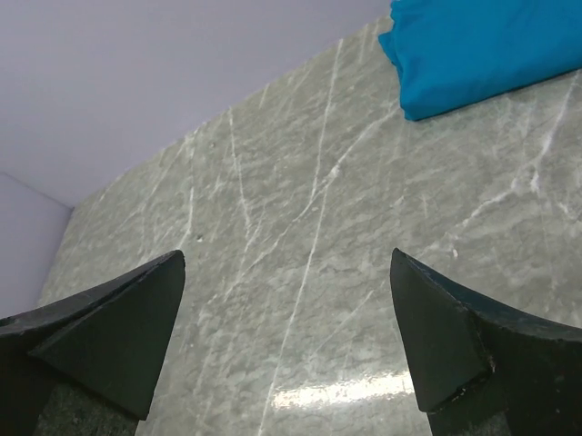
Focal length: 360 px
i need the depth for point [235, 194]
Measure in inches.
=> 21.5 in
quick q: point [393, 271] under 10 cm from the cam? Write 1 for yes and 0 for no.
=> 0
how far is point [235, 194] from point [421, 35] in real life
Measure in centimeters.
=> 33.0 cm
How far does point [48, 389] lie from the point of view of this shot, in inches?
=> 2.7 in
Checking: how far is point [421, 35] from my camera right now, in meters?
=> 0.428 m
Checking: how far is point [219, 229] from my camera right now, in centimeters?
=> 52.9 cm
